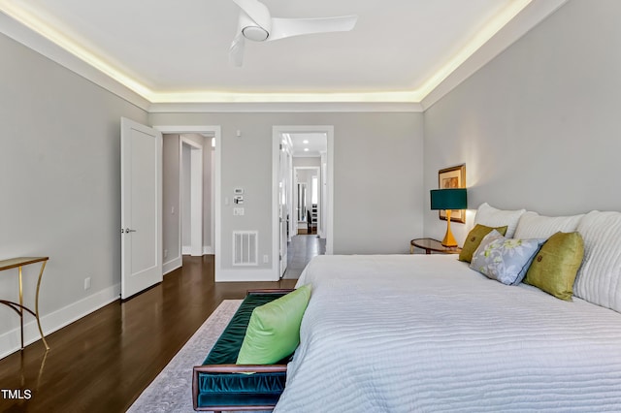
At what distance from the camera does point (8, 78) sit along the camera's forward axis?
7.93ft

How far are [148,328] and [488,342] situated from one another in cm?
291

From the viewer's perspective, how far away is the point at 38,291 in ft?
8.14

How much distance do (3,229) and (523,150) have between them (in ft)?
13.9

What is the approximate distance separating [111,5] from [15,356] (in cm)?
292

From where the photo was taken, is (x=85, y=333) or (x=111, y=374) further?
(x=85, y=333)

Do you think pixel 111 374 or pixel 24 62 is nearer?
pixel 111 374

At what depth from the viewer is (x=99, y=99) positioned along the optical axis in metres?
3.43

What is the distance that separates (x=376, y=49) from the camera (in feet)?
10.2

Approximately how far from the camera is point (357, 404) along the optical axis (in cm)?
109

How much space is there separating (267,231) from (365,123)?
223cm

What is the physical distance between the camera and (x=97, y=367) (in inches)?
85.6

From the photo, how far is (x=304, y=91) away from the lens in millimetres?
4301

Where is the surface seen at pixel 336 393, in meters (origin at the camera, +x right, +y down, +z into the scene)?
(0.10, 0.70, 1.10)

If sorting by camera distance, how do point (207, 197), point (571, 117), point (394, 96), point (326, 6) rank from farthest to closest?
point (207, 197) > point (394, 96) > point (326, 6) > point (571, 117)

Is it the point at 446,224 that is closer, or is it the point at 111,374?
the point at 111,374

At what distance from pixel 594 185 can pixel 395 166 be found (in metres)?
2.79

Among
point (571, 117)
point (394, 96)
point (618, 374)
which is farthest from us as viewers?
point (394, 96)

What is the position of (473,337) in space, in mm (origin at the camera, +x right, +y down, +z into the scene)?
(621, 502, 1124)

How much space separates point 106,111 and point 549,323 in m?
4.47

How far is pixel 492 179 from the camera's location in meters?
2.79

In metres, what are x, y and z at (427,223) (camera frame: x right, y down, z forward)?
(1.72, 0.25, 4.33)

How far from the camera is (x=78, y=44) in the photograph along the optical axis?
2.99m
